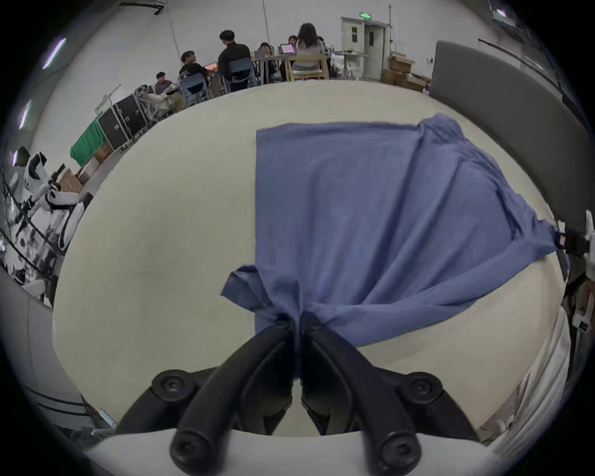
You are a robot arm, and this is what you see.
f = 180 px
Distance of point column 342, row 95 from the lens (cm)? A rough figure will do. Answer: 55 cm
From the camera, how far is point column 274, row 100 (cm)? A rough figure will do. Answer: 55 cm
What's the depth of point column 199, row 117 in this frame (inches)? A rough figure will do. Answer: 23 in
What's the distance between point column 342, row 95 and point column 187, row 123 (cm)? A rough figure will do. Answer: 67 cm
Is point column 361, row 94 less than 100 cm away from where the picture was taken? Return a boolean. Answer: true
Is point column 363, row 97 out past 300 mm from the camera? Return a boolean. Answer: true
